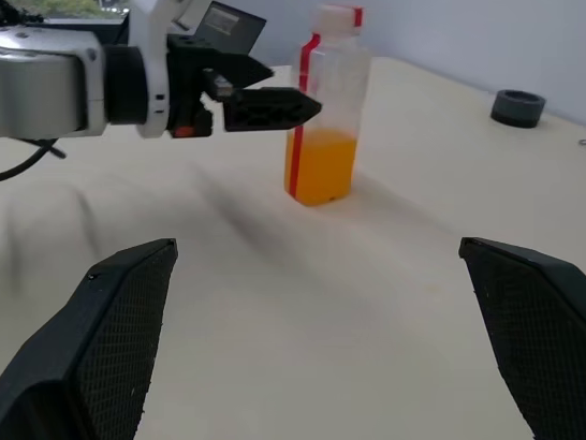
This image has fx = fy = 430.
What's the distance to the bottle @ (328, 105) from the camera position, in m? about 0.321 m
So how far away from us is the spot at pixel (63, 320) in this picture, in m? about 0.065 m
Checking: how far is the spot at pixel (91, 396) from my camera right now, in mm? about 61 mm
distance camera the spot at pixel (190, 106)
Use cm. about 27.1 cm
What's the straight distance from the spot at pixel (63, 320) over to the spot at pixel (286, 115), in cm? about 23.7 cm
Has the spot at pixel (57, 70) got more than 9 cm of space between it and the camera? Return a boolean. true
